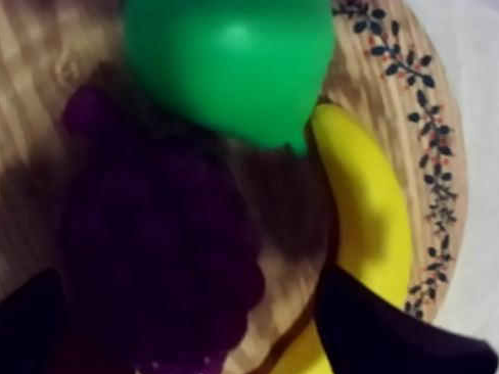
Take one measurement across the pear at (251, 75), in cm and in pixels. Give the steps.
Physical span ~ 5.5 cm
Edges: (140, 75), (325, 75)
Span in the image = 325 - 140 = 185 px
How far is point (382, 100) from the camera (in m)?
0.157
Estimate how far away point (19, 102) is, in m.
0.137
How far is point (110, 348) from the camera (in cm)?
12.9
